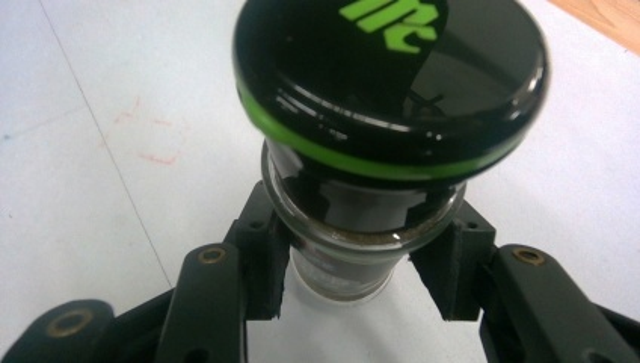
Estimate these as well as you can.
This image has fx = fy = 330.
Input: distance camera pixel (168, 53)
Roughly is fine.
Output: 20 centimeters
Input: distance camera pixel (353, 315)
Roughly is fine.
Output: 13 centimeters
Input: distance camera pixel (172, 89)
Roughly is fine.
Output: 19 centimeters
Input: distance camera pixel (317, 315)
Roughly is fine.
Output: 13 centimeters
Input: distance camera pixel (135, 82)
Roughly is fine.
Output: 19 centimeters
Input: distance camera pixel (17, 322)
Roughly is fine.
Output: 13 centimeters
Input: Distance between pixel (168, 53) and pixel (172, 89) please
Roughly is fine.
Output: 3 centimeters
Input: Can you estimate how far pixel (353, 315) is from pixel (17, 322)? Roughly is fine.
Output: 13 centimeters
